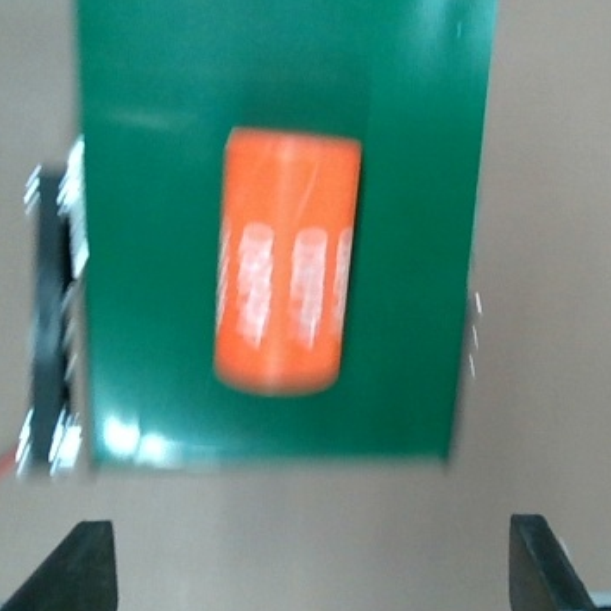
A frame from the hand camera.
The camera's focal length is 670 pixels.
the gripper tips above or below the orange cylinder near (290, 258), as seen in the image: below
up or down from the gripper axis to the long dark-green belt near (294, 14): up
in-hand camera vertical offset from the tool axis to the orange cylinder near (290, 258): 6.3 centimetres up
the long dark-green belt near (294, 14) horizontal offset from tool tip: 1.3 centimetres left
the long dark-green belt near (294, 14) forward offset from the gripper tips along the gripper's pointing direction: 8.6 centimetres
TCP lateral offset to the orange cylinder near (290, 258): 1.5 centimetres left
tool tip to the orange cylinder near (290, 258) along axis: 8.2 centimetres
